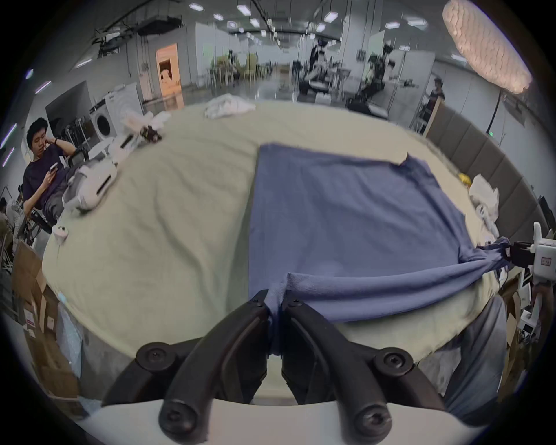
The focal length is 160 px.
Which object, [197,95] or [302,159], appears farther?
[197,95]

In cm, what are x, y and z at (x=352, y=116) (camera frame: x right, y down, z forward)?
(41.2, -58.7, 72.5)

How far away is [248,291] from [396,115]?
12.233 ft

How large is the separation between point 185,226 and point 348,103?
2926 millimetres

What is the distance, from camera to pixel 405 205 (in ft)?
1.040

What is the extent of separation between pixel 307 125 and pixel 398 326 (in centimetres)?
63.9

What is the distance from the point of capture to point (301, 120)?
0.569 metres

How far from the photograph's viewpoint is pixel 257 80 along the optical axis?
416.7 cm

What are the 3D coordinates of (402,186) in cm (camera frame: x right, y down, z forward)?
(34.4, -10.0, 36.2)

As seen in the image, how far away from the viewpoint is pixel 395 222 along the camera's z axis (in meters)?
0.283

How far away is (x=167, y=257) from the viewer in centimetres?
21.4

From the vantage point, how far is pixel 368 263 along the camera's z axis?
0.744 ft

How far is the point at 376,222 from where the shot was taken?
0.278 m

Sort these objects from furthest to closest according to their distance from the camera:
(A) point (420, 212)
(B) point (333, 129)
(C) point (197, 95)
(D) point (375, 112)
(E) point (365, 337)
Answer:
(C) point (197, 95), (D) point (375, 112), (B) point (333, 129), (A) point (420, 212), (E) point (365, 337)

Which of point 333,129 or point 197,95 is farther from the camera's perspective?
point 197,95

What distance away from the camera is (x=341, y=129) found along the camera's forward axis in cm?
55.5

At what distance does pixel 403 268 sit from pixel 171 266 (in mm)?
374

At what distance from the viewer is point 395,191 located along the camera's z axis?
13.61 inches

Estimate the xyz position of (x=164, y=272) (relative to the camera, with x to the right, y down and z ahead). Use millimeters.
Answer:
(-170, 74, 199)

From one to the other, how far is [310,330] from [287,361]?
0.040 m

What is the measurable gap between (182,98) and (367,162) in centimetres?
544.3

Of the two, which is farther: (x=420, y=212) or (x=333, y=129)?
(x=333, y=129)

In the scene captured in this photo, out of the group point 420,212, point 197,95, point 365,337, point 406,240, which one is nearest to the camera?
point 365,337
